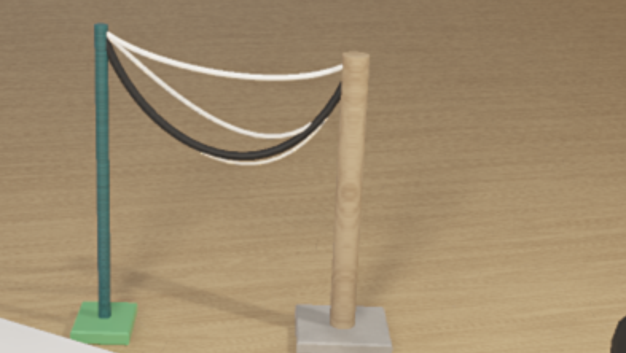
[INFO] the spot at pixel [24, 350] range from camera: 1.09 m
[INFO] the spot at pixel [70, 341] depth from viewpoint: 1.12 m
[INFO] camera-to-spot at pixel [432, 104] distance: 2.17 m
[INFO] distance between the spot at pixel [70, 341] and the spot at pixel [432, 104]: 1.19 m
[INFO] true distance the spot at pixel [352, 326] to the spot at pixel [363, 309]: 0.05 m
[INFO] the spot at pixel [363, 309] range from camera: 1.25 m
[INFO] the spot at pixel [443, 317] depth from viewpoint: 1.28 m
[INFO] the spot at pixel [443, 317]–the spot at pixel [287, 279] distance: 0.20 m
